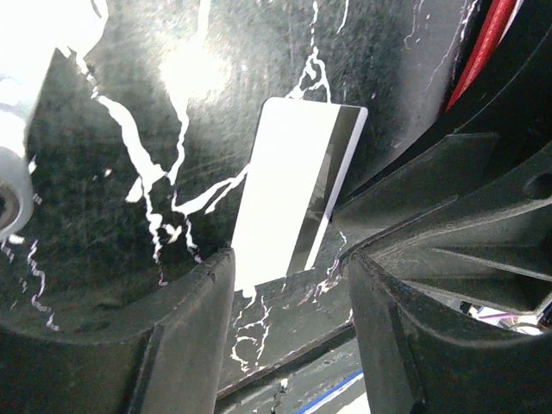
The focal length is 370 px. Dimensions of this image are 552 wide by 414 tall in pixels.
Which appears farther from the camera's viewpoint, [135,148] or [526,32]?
[526,32]

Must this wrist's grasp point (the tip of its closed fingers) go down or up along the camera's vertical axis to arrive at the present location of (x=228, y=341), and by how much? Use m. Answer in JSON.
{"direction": "down", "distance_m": 0.047}

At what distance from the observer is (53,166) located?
3.78 inches

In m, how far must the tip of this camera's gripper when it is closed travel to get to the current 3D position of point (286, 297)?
0.05

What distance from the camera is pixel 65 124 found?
0.304 ft

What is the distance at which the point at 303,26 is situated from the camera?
4.59 inches

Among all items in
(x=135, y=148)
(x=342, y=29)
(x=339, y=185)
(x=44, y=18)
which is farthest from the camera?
(x=339, y=185)

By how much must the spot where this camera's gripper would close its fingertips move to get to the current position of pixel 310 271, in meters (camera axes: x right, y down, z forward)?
(0.013, 0.015, 0.047)

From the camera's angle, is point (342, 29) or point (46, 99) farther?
point (342, 29)

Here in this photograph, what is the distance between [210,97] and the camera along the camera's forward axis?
0.364 feet

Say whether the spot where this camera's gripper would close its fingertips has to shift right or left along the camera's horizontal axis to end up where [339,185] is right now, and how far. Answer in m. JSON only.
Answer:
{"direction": "right", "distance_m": 0.024}

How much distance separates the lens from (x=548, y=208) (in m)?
0.12

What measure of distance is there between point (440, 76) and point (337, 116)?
0.216 feet

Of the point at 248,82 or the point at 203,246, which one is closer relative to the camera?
the point at 248,82

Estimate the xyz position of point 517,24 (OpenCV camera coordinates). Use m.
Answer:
(0.091, -0.069, 0.134)

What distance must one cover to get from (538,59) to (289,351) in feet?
0.64

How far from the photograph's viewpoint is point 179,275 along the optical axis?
0.465ft

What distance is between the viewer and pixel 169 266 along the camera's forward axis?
5.36 inches

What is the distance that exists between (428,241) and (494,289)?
4.0 cm

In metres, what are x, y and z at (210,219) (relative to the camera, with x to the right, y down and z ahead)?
(-0.023, 0.005, 0.136)

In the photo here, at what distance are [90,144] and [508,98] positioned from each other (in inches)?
5.60

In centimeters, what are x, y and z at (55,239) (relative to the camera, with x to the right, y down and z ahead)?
(-6.1, 0.9, 10.6)

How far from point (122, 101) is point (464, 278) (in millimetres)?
143

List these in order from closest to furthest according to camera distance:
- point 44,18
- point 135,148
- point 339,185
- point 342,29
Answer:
point 44,18 → point 135,148 → point 342,29 → point 339,185

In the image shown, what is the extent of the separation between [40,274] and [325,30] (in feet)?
0.38

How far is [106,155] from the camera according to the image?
10.2 cm

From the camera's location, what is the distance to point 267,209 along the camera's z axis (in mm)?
151
